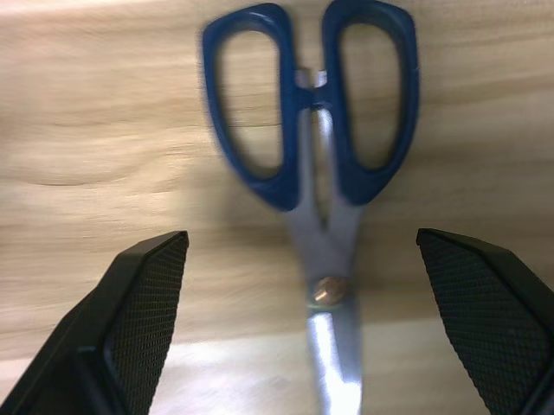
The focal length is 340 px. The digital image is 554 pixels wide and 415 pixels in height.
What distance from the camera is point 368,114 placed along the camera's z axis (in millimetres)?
129

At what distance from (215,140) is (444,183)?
87mm

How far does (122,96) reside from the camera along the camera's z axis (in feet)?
0.434

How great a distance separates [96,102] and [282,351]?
120 millimetres

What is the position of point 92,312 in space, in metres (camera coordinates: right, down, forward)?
(-0.033, 0.019, 0.061)

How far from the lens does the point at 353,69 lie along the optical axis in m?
0.130

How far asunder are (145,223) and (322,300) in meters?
0.073

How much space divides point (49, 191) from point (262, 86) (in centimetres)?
9.2

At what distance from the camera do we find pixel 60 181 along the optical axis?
0.434 feet

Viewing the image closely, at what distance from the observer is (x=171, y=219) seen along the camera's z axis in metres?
0.131

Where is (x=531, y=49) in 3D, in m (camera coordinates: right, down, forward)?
(0.099, -0.062, 0.130)

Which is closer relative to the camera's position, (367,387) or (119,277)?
(119,277)

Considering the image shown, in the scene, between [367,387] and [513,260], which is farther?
[367,387]

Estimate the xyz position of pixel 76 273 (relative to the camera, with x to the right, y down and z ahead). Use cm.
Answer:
(-7.7, 2.5, 13.1)

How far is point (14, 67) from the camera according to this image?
0.133 m

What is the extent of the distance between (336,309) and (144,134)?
0.099 meters

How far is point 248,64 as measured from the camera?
0.430 ft

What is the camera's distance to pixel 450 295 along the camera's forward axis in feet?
0.283

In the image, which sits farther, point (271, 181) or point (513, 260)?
point (271, 181)

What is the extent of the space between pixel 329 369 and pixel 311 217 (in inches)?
2.26

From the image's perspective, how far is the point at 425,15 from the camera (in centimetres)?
12.9
